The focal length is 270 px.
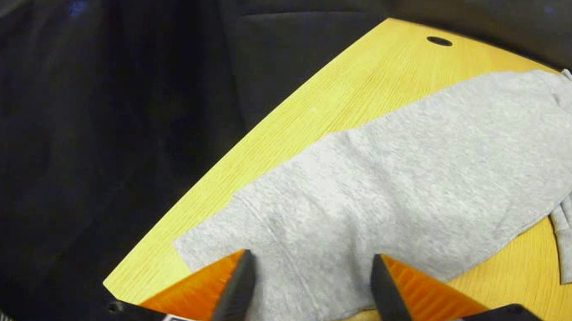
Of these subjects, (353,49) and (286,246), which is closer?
(286,246)

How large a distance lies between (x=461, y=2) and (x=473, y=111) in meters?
0.399

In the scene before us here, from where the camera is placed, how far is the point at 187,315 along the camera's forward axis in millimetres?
80

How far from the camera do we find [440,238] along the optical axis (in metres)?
0.140

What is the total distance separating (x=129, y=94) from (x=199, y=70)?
182 mm

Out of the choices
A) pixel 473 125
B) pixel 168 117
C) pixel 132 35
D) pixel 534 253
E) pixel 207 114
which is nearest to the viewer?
pixel 534 253

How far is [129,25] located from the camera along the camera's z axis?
0.314 m

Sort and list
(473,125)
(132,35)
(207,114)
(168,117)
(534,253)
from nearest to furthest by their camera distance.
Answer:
(534,253) → (473,125) → (132,35) → (168,117) → (207,114)

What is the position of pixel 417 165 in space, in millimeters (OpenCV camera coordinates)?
(98, 5, 183)

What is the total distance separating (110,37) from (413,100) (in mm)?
422

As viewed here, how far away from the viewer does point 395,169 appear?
0.182 m

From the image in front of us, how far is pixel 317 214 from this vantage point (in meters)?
0.159

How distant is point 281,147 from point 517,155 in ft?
0.696

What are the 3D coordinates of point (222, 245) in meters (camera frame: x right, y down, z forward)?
(-0.040, 0.058, 0.152)

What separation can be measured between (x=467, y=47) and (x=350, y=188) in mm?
442

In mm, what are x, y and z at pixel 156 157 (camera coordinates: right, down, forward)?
(-241, -4, 456)

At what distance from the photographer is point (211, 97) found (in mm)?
564

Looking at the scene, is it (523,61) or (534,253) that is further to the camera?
(523,61)

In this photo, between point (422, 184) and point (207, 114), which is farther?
point (207, 114)

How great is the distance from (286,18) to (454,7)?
37.3 cm

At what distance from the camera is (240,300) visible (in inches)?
4.24

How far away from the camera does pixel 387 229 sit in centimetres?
15.0

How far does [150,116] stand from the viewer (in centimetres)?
42.2
